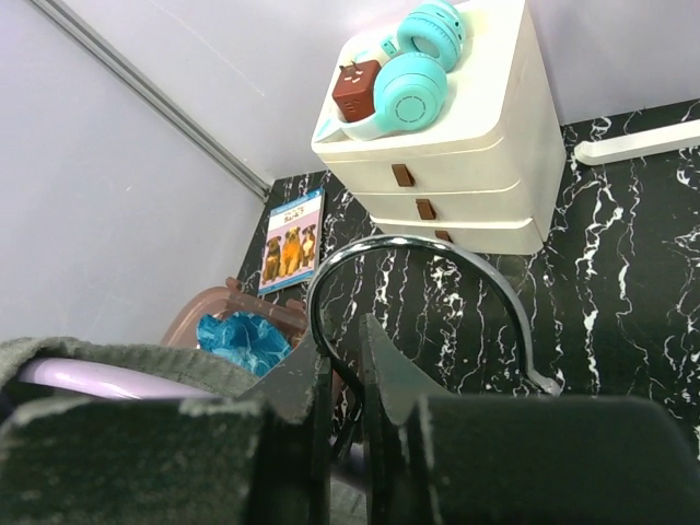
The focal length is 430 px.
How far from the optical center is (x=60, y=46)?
0.75 meters

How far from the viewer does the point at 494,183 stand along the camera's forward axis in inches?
20.26

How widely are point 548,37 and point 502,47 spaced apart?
6.19 inches

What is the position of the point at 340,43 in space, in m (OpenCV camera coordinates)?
(-0.021, -0.351, 0.667)

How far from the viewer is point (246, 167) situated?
3.465ft

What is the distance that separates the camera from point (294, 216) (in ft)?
3.15

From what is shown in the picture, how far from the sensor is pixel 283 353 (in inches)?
26.65

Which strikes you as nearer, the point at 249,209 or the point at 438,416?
the point at 438,416

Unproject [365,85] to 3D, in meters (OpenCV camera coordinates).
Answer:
(0.014, -0.223, 0.524)

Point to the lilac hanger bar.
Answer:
[98,377]

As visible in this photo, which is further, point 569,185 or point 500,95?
point 569,185

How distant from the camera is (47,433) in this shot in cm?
3.3

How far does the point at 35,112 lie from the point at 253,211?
0.49 metres

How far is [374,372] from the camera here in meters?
0.09

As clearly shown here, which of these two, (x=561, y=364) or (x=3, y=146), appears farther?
(x=3, y=146)

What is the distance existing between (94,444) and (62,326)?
873 millimetres

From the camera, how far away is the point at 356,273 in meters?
0.79

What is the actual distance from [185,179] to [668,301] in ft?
2.95
